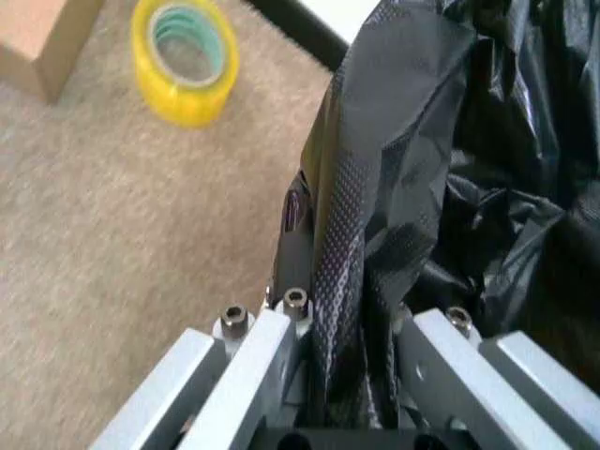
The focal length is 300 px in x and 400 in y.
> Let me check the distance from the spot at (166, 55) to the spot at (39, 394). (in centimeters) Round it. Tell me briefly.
Around 28 cm, point to point.
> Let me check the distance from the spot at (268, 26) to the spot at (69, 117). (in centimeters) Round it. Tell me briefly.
Around 28 cm, point to point.
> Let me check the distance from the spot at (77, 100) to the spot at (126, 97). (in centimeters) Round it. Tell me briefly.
Around 5 cm, point to point.
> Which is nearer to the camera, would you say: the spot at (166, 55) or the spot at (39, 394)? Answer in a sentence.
That would be the spot at (39, 394).
